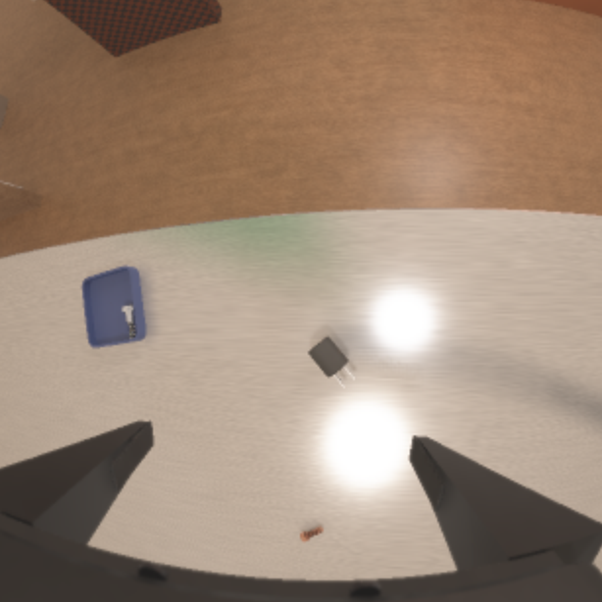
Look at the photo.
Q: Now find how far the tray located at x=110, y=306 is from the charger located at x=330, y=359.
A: 11.0 in
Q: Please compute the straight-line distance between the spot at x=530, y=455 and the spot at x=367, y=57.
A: 48.4 in
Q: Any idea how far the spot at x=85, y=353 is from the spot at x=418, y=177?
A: 38.1 in
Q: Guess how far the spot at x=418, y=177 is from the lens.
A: 39.9 in
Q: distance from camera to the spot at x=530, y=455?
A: 12.4 in
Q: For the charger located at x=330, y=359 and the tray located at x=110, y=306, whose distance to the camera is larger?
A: the tray
